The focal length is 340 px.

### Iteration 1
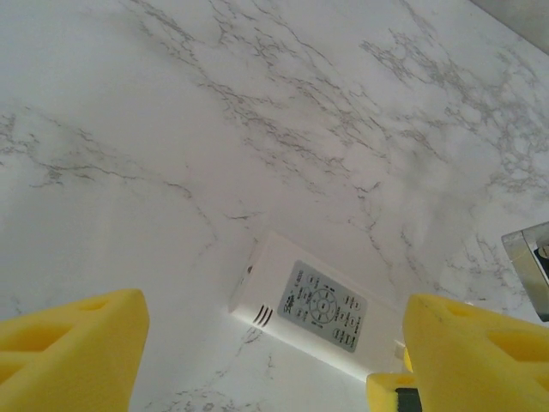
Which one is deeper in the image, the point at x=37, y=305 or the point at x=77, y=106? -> Farther: the point at x=77, y=106

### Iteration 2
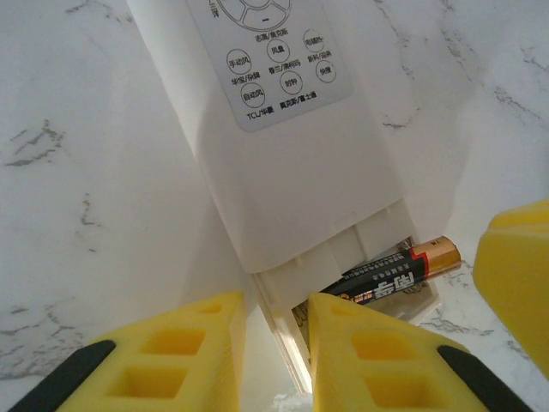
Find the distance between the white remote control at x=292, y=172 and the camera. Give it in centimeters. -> Its depth is about 8.4 centimetres.
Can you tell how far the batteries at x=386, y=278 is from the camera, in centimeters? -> Depth: 9.2 centimetres.
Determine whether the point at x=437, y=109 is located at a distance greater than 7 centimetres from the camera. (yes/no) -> Yes
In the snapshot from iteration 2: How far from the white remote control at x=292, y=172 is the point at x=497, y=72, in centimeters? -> About 12.0 centimetres, straight-line.
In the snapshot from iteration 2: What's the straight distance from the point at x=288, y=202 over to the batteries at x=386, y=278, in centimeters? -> The distance is about 3.5 centimetres.

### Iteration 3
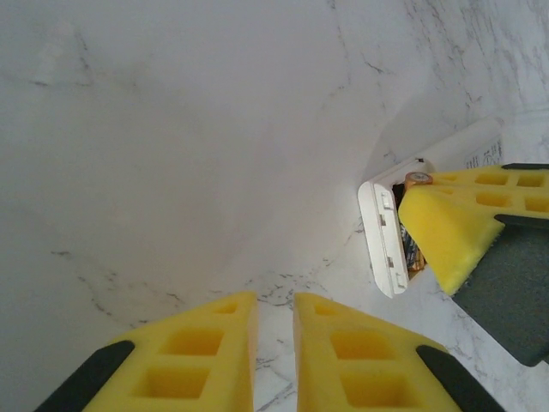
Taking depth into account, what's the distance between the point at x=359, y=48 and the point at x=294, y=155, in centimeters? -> They're about 6.3 centimetres apart.
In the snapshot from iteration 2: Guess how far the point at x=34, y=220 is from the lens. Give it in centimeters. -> It's 7.8 centimetres away.
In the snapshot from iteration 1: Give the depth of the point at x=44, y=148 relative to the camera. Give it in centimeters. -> 17.5 centimetres from the camera.
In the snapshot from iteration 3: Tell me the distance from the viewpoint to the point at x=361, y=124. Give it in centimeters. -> Around 14.8 centimetres.
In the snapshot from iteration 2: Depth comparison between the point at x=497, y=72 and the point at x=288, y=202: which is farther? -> The point at x=497, y=72 is deeper.
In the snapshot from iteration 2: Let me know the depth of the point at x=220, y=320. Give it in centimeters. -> The camera is 7.3 centimetres from the point at x=220, y=320.
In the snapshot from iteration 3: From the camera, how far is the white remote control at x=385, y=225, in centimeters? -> 14.4 centimetres from the camera.
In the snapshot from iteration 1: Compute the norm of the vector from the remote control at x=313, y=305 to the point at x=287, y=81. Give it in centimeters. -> It's about 17.0 centimetres.
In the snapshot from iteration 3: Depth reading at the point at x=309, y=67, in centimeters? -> It's about 12.7 centimetres away.
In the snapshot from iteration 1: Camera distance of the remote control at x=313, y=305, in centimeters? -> It's about 20.4 centimetres away.
